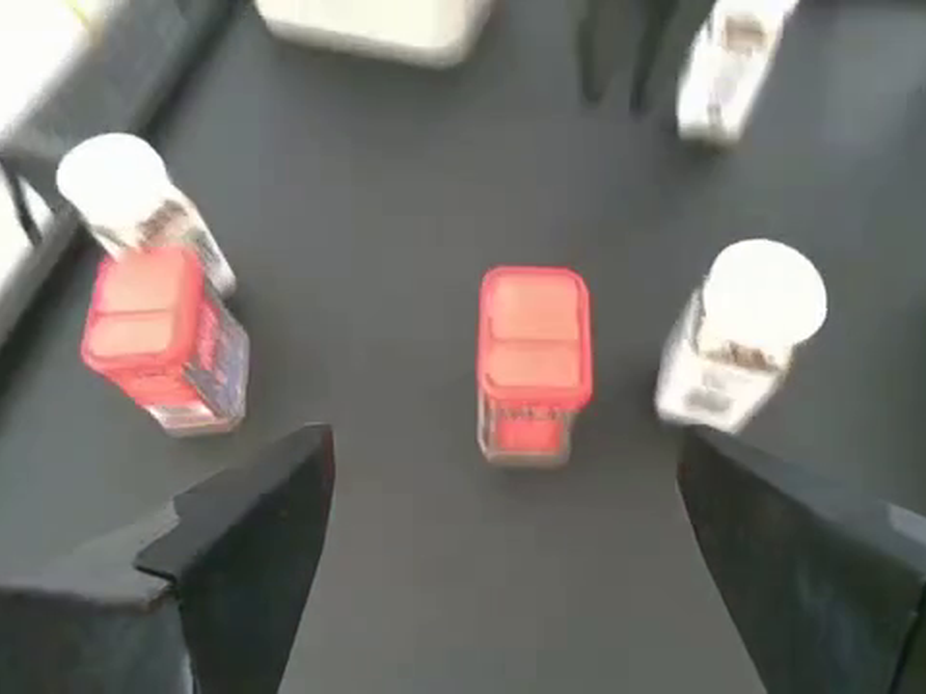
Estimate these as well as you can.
Which half of the frame is the worse place to drop a tool that must not touch the white lid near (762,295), right or left?
=> right
To carry the white lid over to the red-lidded jar near (535,363), should the arm head toward the right side of the frame?
=> no
Turning the picture a quarter turn counterclockwise, is the red-lidded jar near (535,363) then above or below the white-lidded jar near (141,214)?
=> above
